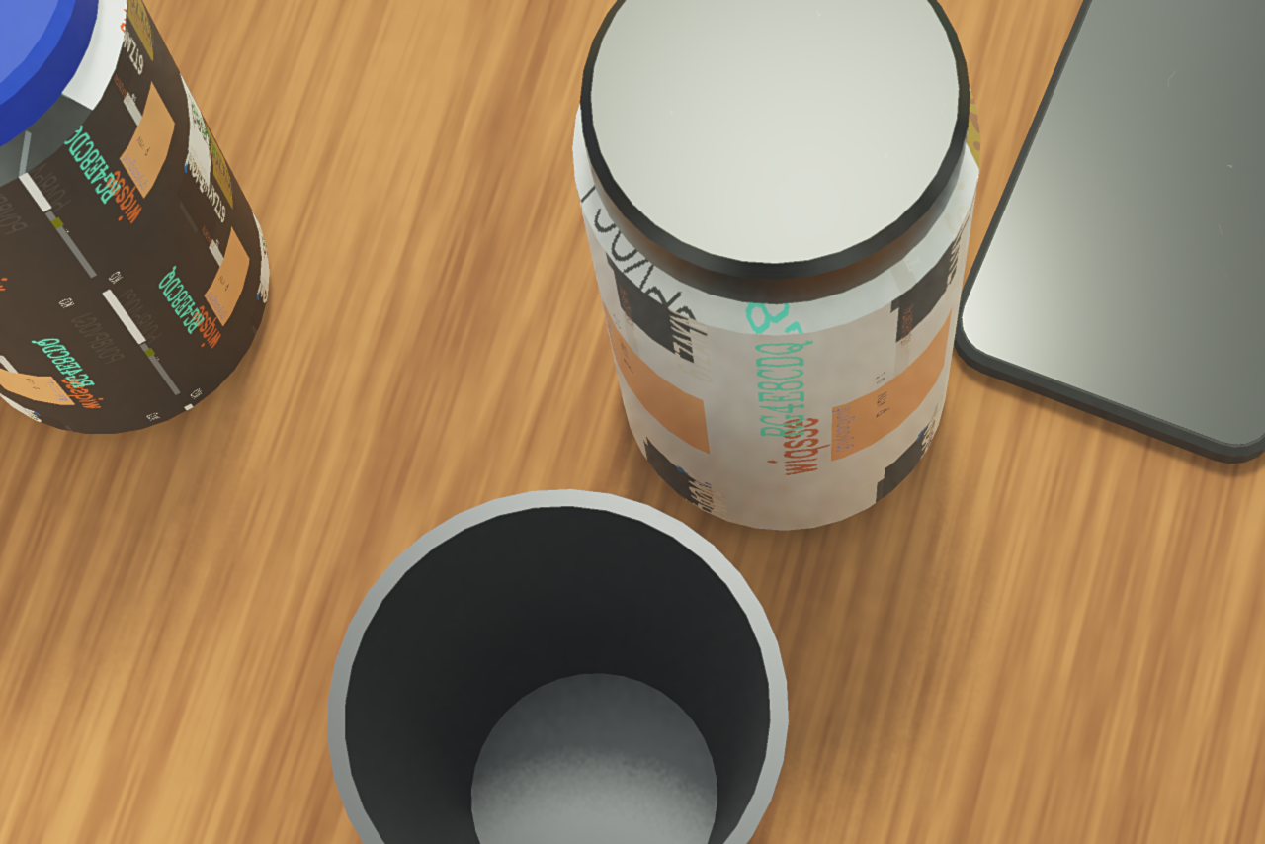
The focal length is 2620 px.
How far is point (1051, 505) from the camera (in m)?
0.538
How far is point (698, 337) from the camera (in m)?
0.433
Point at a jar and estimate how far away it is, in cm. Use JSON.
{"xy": [779, 241], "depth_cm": 40.7}
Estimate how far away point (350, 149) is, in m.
0.573
